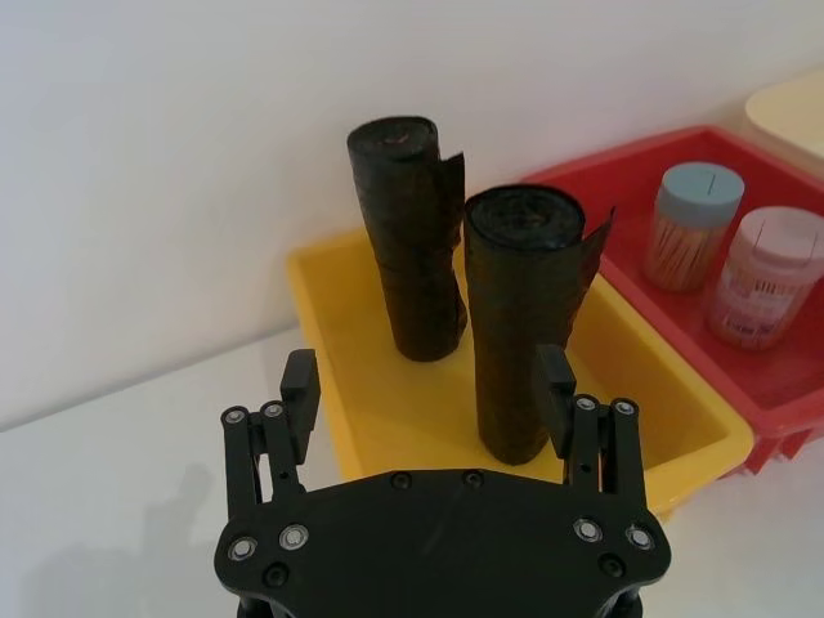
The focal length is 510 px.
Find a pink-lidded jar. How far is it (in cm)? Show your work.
Position in the image: (774, 267)
Edges: (747, 347), (794, 208)
Span in the image = sqrt((794 - 747)^2 + (347 - 208)^2) = 147 px
Actual span ≈ 9.1 cm
Depth = focal length * actual span / span in the image = 510 * 9.1 / 147 = 31.6 cm
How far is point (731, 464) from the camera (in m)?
0.22
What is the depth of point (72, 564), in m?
0.28
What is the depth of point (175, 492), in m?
0.30
